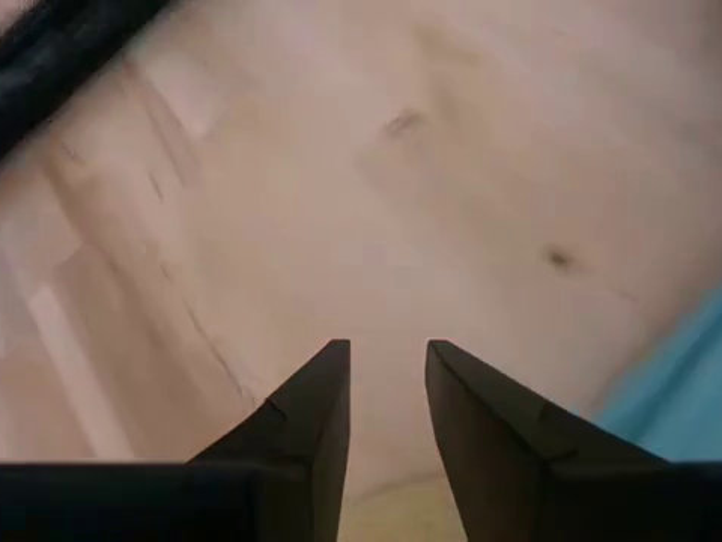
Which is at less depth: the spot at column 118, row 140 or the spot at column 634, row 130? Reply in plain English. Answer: The spot at column 634, row 130, by the look of it.
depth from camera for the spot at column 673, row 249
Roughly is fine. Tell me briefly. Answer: It's roughly 18 cm from the lens.
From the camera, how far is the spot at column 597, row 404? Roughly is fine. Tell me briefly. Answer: Looks like 18 cm.
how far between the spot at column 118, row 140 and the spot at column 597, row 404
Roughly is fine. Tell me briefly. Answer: I get 28 cm.
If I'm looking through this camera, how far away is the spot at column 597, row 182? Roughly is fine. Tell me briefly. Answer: Roughly 20 cm.
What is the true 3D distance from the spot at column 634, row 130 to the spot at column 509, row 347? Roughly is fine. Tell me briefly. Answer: I get 10 cm.
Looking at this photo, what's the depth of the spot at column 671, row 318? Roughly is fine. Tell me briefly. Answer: Roughly 18 cm from the viewpoint.
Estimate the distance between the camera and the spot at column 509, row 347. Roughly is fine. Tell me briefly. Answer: I'd say 19 cm.
